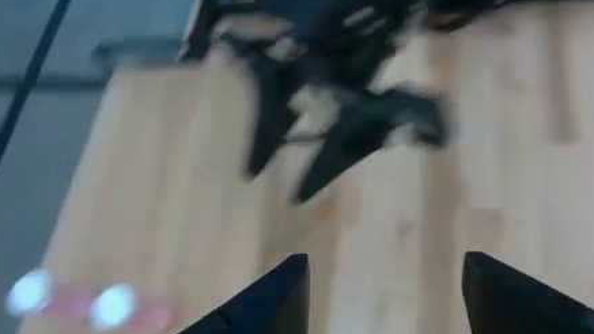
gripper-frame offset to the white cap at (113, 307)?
left: 16.1 cm / down: 10.9 cm / forward: 14.5 cm
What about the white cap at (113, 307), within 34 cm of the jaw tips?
yes
